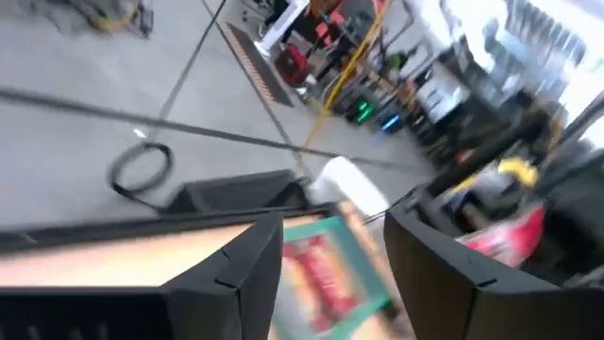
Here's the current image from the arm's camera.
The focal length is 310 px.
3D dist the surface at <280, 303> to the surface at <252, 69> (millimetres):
3334
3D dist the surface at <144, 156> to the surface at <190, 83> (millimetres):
1053
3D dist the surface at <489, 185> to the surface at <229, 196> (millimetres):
926
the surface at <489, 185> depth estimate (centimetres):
111.3
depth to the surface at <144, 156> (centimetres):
151.7
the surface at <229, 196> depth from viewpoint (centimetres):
97.4
